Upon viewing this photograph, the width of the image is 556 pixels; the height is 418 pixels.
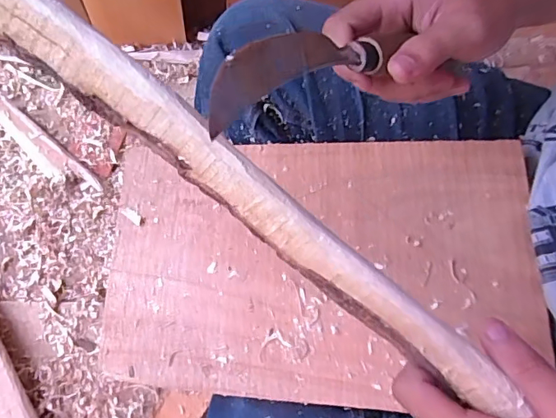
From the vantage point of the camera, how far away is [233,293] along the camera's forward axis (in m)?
0.39

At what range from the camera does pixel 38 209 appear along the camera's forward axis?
1.847 feet

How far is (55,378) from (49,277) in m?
0.11

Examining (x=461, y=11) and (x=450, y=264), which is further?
(x=450, y=264)

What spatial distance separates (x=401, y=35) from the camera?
285 mm

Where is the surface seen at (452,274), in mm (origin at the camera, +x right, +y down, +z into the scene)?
(126, 46, 378)

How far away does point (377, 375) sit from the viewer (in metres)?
0.36

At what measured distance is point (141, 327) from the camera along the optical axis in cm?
38.5

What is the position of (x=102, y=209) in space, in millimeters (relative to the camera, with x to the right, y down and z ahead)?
(-214, 0, 572)

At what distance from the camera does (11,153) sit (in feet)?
1.88

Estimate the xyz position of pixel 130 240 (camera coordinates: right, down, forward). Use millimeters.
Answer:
(-127, 27, 409)

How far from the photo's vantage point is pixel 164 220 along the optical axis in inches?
16.05

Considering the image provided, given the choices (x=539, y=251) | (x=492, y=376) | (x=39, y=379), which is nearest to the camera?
(x=492, y=376)

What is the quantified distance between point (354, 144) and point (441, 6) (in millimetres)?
158

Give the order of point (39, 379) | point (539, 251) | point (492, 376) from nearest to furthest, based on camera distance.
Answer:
point (492, 376)
point (539, 251)
point (39, 379)

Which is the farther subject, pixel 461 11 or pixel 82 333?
pixel 82 333

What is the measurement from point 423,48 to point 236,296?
8.95 inches

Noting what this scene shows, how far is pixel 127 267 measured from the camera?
0.40 metres

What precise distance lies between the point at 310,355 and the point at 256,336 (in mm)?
42

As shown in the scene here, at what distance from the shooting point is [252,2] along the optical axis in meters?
0.45

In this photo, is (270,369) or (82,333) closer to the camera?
(270,369)

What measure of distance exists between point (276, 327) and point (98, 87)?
0.24 metres

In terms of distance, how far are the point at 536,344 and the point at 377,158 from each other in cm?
17.0
